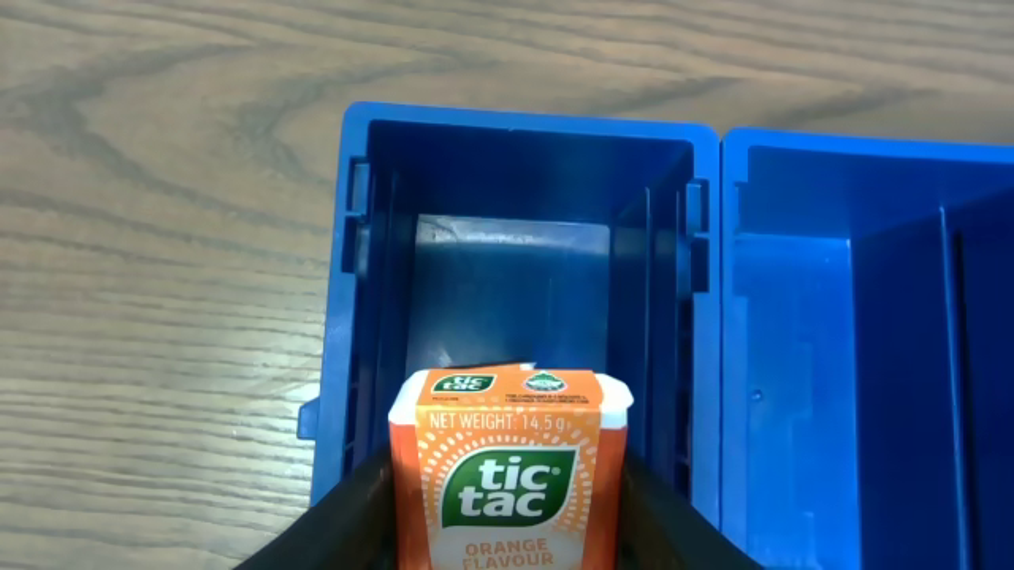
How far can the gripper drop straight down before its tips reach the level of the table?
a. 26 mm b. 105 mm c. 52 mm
b. 105 mm
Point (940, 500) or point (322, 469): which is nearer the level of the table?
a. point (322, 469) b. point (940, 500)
b. point (940, 500)
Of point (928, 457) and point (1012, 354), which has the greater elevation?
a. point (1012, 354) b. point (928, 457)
a. point (1012, 354)
